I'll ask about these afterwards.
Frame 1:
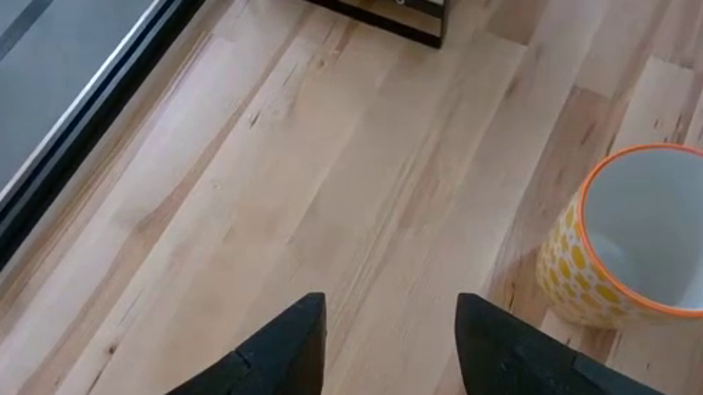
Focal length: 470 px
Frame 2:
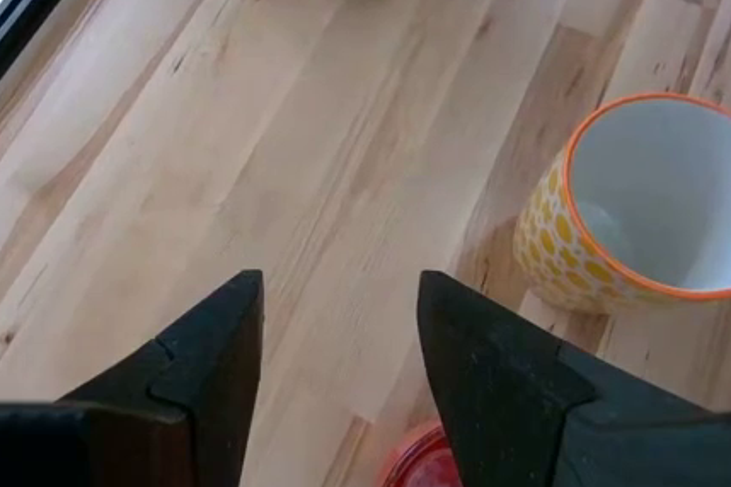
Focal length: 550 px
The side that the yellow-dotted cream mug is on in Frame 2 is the right.
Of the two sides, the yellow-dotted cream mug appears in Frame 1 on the right.
